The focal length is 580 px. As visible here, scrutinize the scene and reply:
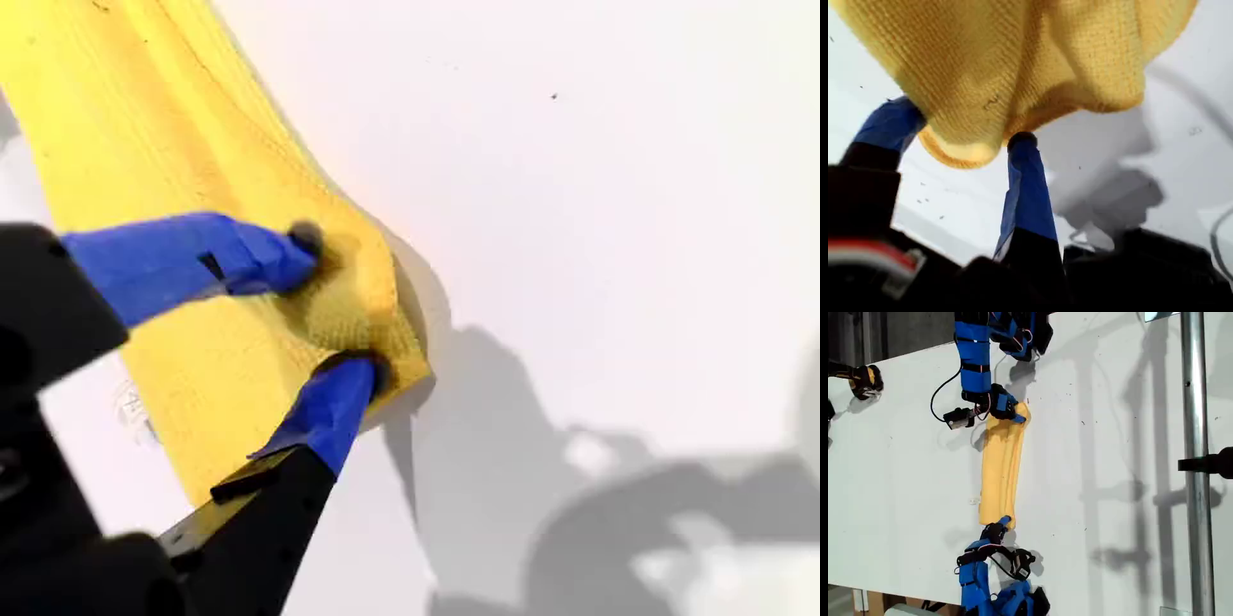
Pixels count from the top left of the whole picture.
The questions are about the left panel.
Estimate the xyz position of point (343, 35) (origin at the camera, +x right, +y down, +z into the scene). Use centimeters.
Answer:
(-1.8, -6.8, 14.6)

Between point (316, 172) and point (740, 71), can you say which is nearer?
point (740, 71)

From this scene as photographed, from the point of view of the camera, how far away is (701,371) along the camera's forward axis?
118 millimetres

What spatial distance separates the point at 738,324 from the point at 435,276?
0.069 meters

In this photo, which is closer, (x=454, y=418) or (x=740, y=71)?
(x=740, y=71)

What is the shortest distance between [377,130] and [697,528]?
4.63 inches

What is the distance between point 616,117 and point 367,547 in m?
0.142

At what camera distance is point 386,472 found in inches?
6.75

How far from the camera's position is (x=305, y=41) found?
155mm

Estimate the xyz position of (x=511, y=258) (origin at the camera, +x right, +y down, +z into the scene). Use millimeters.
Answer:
(23, -11, 137)

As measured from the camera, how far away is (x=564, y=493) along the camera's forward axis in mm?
140

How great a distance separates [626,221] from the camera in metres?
0.120

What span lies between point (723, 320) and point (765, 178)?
2.8cm

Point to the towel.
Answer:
(153, 141)

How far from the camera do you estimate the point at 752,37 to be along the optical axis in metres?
0.099

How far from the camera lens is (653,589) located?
130 millimetres

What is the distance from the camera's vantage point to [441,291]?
150mm
